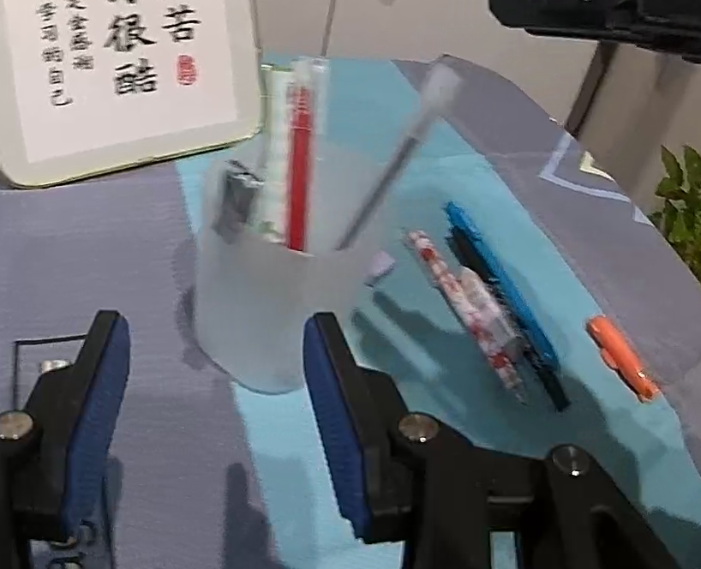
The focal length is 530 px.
the spot at pixel (x=42, y=510) camera range	5.9 cm
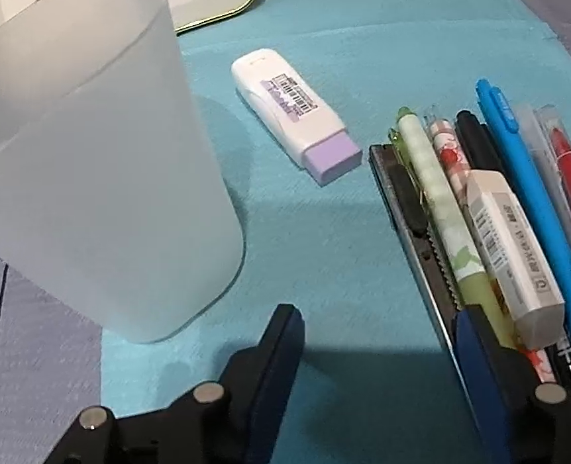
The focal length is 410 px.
the spot at pixel (x=524, y=126) camera range	15.8 cm
